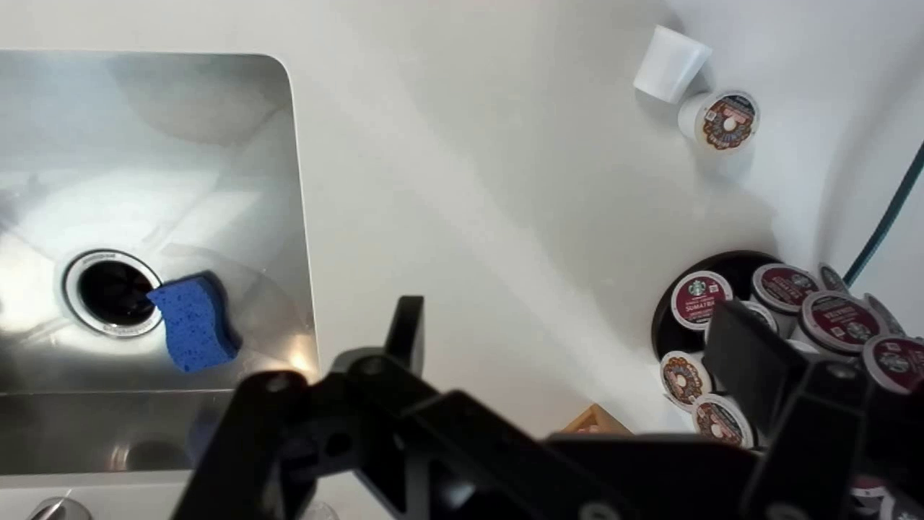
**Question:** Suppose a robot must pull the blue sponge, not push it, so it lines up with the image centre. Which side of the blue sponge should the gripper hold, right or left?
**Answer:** right

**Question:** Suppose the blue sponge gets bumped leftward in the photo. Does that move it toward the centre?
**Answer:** no

